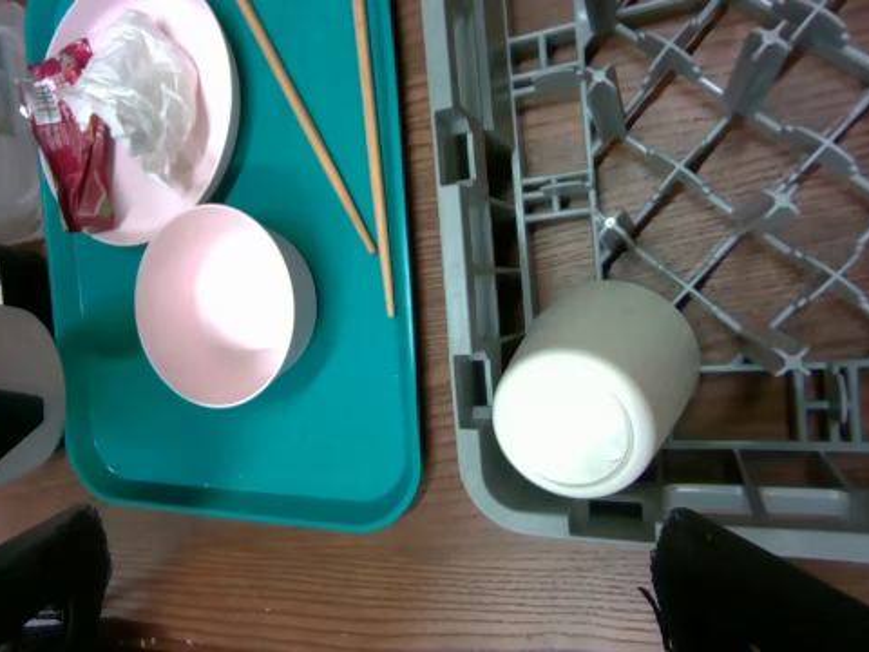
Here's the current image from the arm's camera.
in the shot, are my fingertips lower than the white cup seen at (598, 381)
Yes.

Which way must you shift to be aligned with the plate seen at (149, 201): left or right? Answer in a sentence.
In the photo, the plate seen at (149, 201) is found to the left of the gripper.

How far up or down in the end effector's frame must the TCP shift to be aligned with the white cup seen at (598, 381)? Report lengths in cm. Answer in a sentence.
For the arm to point straight at the white cup seen at (598, 381), its up/down shift in gripper coordinates is 2.7 centimeters down.

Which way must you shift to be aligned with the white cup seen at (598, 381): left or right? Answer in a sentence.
In the photo, the white cup seen at (598, 381) is found to the right of the gripper.

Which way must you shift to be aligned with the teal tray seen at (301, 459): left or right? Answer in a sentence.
In the photo, the teal tray seen at (301, 459) is found to the left of the gripper.

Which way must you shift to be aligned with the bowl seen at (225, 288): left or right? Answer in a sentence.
In the photo, the bowl seen at (225, 288) is found to the left of the gripper.

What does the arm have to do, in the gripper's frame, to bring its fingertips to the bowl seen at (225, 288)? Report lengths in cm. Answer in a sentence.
In the gripper's own frame, the offset from the fingertips to the bowl seen at (225, 288) is 10.3 centimeters left, 6.9 centimeters down and 28.9 centimeters forward.

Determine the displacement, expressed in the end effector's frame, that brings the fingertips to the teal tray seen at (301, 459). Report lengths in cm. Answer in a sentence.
In the end effector's own frame, reaching the teal tray seen at (301, 459) takes a move of 5.2 centimeters left, 16.9 centimeters down and 24.0 centimeters forward.

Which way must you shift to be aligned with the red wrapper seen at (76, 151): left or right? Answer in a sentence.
In the photo, the red wrapper seen at (76, 151) is found to the left of the gripper.

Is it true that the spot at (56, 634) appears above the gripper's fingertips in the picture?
No.

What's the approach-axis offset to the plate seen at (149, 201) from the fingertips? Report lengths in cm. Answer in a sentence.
The forward offset of the plate seen at (149, 201) from the gripper's fingertips along the tool axis is 34.3 centimeters.

